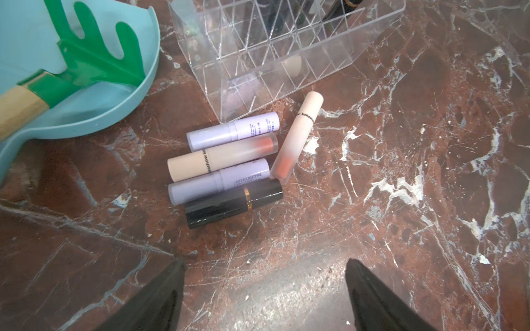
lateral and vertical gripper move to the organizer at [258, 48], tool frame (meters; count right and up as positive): (-0.006, 0.102)
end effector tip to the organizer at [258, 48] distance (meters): 0.192
